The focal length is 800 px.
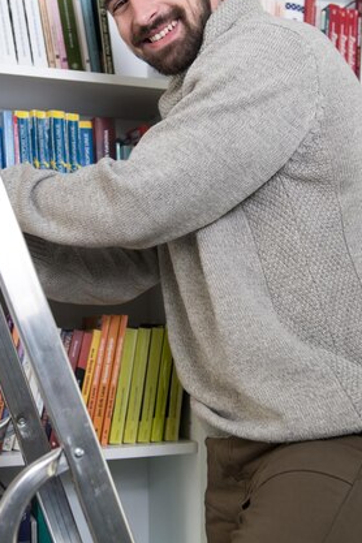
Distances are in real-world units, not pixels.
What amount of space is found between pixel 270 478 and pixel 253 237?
1.04ft

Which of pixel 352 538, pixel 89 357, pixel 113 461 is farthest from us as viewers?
pixel 113 461

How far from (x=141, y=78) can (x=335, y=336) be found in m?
0.76

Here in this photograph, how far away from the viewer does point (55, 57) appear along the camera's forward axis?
1.58 metres

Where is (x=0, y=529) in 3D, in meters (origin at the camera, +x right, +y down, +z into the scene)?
(-0.16, 0.23, 0.72)

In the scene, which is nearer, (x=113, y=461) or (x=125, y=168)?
(x=125, y=168)

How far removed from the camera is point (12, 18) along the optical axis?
1.55 meters

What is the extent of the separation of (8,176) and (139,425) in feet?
2.11

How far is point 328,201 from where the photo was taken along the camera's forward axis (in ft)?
3.55

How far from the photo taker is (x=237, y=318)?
1.07 metres

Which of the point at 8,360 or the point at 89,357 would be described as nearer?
the point at 8,360

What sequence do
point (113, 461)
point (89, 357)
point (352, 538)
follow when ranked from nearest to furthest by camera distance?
point (352, 538)
point (89, 357)
point (113, 461)

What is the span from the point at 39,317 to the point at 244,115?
18.0 inches

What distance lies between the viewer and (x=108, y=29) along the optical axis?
1589 millimetres

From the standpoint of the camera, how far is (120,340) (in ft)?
5.05

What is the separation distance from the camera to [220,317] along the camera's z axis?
1.09 metres

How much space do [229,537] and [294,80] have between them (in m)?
0.68

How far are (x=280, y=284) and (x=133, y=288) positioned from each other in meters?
0.38

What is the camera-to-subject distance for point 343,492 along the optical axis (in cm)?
98

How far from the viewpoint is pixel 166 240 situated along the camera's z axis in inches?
42.6

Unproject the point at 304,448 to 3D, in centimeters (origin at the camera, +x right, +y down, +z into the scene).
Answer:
(16, 23, 104)

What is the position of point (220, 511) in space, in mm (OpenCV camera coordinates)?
(60, 364, 1234)
